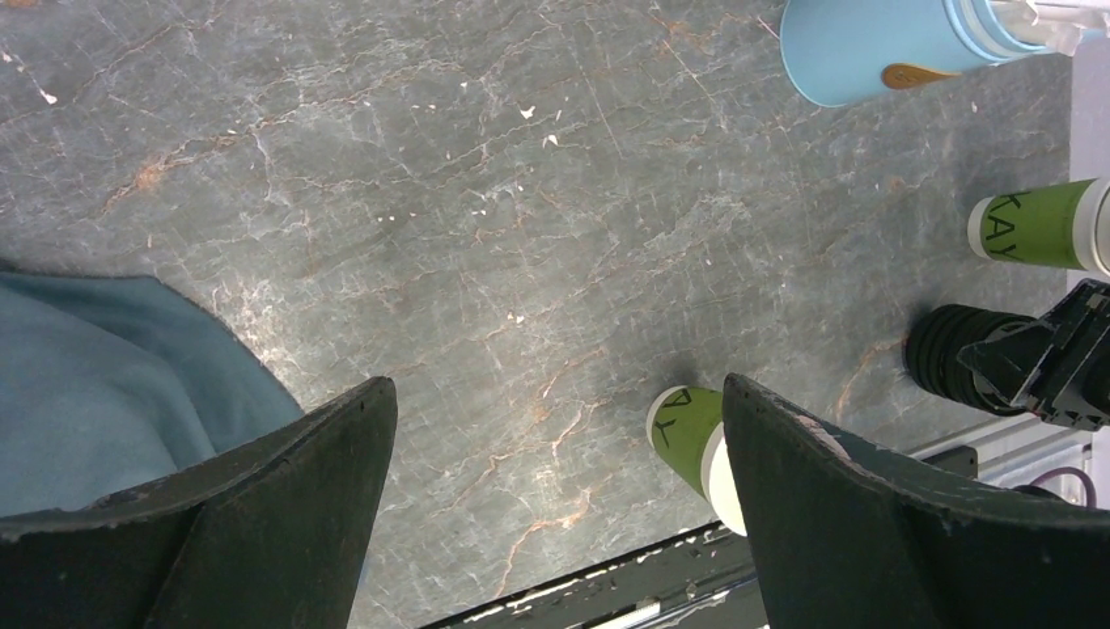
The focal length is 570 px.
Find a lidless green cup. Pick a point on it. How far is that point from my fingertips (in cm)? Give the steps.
Where the fingertips would meet: pixel (556, 387), depth ≈ 14.9 cm
Lidless green cup: pixel (1042, 228), depth ≈ 49.2 cm
Forward = object depth − fingertip depth = 49.2 − 14.9 = 34.3 cm
Right of the fingertips ≈ 42.2 cm
Down from the fingertips ≈ -9.5 cm
Distance = √(forward² + right² + down²) = √(34.3² + 42.2² + (-9.5)²) = 55.2 cm
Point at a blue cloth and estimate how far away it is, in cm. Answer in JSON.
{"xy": [136, 389], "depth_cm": 26.1}
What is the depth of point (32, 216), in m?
0.30
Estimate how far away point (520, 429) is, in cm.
41.8
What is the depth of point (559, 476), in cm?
43.4
